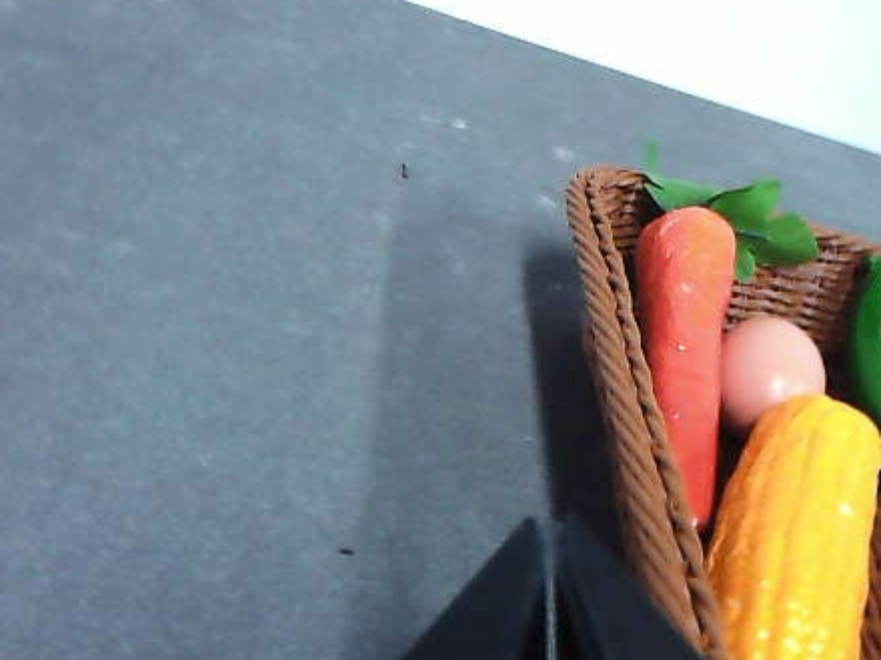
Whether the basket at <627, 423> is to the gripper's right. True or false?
True.
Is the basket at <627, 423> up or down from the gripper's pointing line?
Down.
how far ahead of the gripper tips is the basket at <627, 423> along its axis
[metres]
0.122m.
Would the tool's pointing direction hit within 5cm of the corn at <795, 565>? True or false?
False.
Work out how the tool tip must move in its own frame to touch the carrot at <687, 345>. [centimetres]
Right: 4.8cm, down: 5.2cm, forward: 20.1cm.
